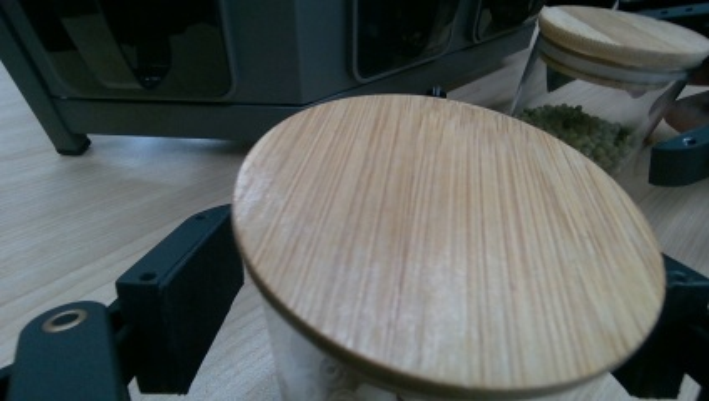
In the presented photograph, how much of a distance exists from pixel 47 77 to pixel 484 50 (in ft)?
0.839

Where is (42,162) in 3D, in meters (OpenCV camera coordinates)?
(-0.153, -0.019, 0.177)

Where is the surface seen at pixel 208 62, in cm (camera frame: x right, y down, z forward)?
(-5.9, -5.6, 14.7)

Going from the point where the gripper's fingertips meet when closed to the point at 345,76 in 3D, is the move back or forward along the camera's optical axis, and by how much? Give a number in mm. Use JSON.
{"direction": "forward", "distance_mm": 59}

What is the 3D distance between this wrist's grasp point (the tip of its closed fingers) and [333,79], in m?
0.087

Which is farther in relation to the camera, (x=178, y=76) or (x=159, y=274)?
(x=178, y=76)

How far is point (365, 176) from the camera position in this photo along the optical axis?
0.201 feet

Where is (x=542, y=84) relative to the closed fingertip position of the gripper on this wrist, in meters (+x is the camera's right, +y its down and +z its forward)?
(0.071, -0.058, 0.042)

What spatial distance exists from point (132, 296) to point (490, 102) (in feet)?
0.830

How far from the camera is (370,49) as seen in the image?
0.555 feet

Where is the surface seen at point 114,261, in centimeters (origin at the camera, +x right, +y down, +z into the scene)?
(-9.0, 2.3, 13.6)

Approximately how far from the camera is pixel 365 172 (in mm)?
62

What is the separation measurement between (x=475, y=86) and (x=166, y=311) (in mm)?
272

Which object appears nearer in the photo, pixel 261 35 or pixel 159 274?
pixel 159 274

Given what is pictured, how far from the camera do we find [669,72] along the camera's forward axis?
0.129m

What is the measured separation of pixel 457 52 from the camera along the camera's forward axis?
23.5 cm

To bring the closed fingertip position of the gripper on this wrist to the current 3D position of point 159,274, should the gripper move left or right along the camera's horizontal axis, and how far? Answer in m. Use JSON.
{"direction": "left", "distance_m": 0.044}

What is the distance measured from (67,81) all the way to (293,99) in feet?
0.314

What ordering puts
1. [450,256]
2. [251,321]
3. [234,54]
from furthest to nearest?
[234,54], [251,321], [450,256]

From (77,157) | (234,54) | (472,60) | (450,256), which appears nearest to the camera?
(450,256)

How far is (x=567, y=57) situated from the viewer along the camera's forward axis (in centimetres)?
14.0

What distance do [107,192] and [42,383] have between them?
0.139m

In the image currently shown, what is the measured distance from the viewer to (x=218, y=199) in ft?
0.543

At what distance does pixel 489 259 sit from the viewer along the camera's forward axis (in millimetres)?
48

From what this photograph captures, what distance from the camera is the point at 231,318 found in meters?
0.122

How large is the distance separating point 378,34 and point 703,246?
174mm

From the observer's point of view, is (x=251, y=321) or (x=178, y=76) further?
(x=178, y=76)
